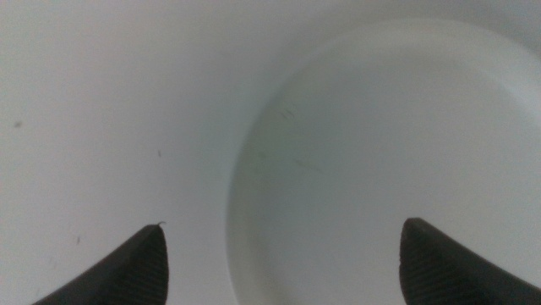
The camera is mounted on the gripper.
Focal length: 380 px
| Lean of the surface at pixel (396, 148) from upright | 88 deg |
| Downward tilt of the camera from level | 87 deg |
